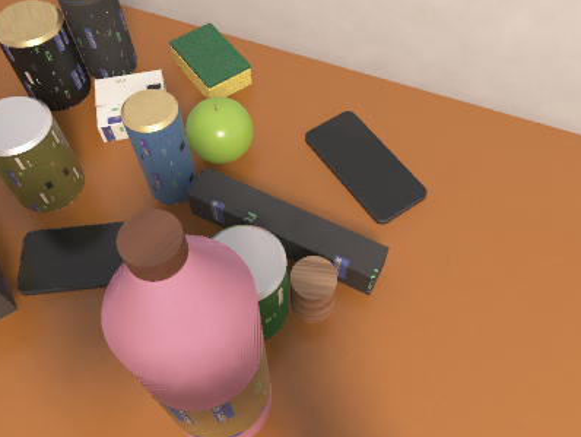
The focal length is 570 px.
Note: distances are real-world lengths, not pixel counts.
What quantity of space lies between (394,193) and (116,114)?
0.332 m

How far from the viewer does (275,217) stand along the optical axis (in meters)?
0.580

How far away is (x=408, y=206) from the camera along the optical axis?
24.62 inches

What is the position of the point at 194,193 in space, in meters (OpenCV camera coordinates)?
(-0.098, -0.026, 0.595)

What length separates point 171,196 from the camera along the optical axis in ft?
2.031

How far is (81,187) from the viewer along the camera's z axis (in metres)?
0.640

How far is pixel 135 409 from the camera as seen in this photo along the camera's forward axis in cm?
52.9

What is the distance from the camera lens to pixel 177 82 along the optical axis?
73.0 centimetres

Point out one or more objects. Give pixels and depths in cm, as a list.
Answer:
- phone (365,167): 65.2 cm
- jar (94,16): 63.8 cm
- can (159,143): 54.2 cm

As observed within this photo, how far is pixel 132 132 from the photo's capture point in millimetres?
531

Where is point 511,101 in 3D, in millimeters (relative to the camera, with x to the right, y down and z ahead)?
(388, -206, 982)

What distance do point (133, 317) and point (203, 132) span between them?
351 millimetres

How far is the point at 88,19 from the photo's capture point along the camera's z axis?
64.0 cm
